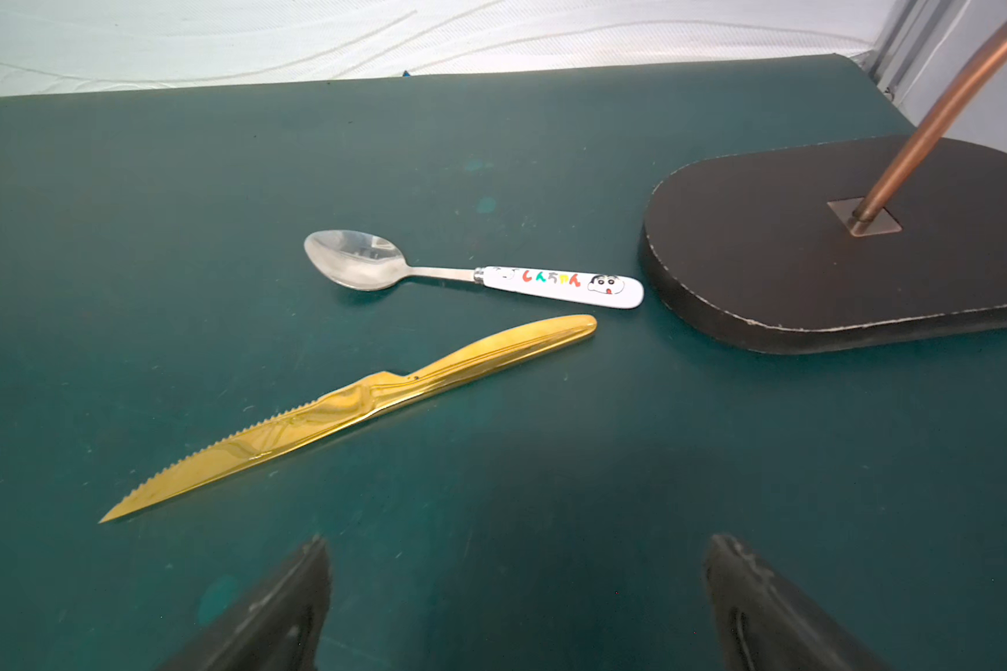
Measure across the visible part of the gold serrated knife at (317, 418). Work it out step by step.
Real size ≈ 22.4 cm
Endpoints: (135, 489), (585, 315)
Size in pixels = √((585 - 135)² + (489 - 315)²) = 482 px
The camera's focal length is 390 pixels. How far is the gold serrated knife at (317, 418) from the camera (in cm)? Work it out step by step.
Depth = focal length × real size / size in pixels = 390 × 22.4 / 482 = 18.1 cm
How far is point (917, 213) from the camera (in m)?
0.219
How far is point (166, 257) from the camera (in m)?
0.261
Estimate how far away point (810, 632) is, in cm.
6.4
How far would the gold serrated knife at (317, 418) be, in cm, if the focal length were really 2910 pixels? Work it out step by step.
Depth = focal length × real size / size in pixels = 2910 × 22.4 / 482 = 135.2 cm
